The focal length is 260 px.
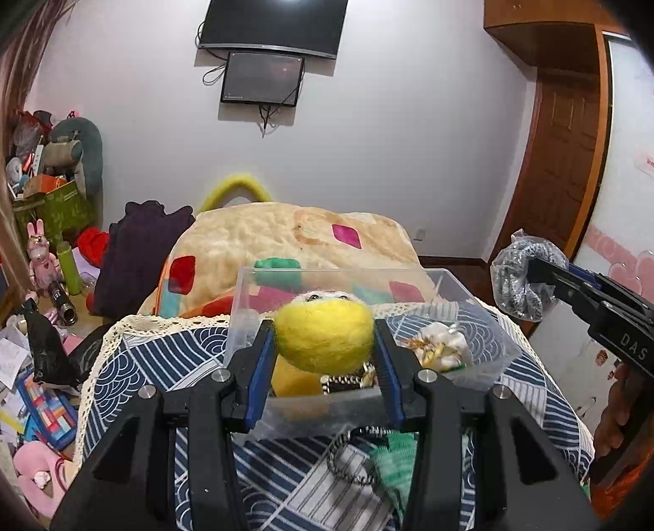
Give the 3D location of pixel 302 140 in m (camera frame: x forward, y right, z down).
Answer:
(1.308, -0.133, -0.692)

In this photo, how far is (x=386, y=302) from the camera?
0.331 m

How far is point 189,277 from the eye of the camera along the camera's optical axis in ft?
1.673

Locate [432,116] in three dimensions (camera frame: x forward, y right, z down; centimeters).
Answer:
(137.9, 68.6, -96.5)

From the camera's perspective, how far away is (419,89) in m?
1.265

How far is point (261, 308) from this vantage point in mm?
291

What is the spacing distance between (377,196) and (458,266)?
1.102m

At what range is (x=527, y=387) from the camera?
213mm

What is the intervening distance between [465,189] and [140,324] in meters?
2.096

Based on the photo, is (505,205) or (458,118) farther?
(505,205)

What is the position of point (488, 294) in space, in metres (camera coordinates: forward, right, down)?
(1.794, 1.307, 0.237)

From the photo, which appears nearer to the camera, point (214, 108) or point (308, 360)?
point (308, 360)

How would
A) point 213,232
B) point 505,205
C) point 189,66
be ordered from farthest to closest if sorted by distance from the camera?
point 505,205 → point 189,66 → point 213,232

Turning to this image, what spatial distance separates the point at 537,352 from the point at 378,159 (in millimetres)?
1490

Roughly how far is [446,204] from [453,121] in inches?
25.09

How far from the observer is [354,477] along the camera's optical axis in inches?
5.92

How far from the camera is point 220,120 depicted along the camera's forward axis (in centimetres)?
112.9

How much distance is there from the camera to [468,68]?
47.56 inches

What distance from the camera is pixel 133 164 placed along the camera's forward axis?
1085mm

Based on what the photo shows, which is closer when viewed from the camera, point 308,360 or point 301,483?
point 308,360

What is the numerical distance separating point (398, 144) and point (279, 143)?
73.1cm

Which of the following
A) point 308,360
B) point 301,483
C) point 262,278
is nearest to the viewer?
point 308,360

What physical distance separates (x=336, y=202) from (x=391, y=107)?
0.696 m
